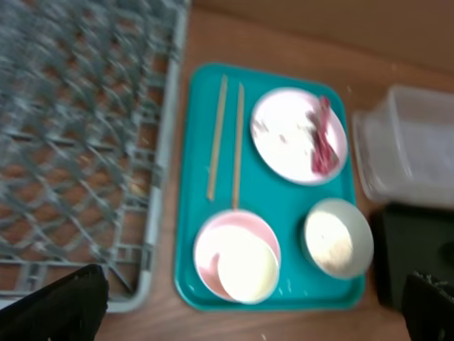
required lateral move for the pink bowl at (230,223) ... left
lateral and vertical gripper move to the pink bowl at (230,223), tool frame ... 0.036 meters to the left; 0.186 meters down
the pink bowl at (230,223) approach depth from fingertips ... 0.291 meters
